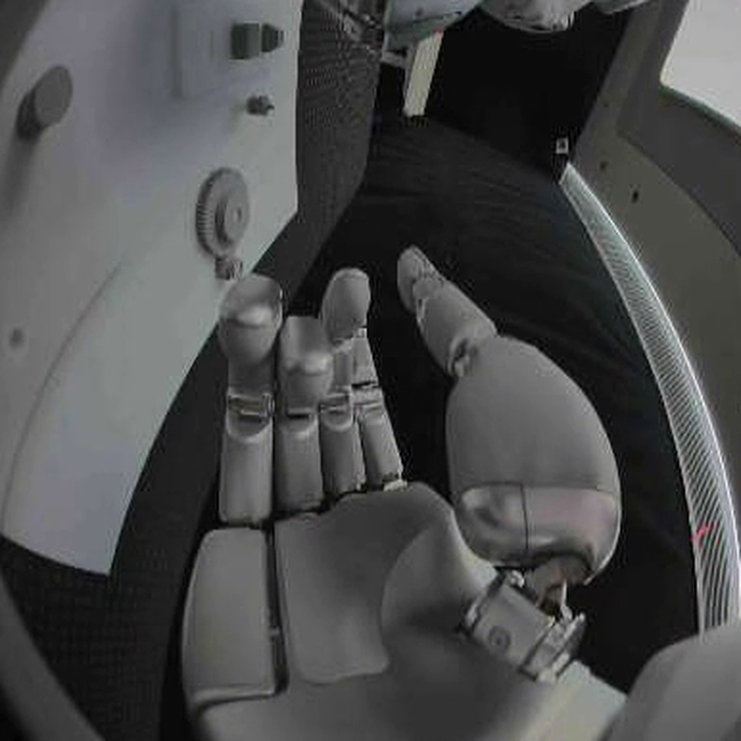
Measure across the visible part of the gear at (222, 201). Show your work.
Real size ≈ 6.0 cm
Edges: (222, 171), (222, 258)
Size in the image = 258 - 171 = 87 px
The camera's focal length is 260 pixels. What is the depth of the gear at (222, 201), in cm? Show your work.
Distance = focal length × real size / size in the image = 260 × 6.0 / 87 = 17.9 cm
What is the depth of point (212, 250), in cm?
17.3
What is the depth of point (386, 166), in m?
1.490
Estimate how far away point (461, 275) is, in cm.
108.9
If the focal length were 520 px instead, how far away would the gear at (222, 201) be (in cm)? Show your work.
Distance = focal length × real size / size in the image = 520 × 6.0 / 87 = 35.9 cm
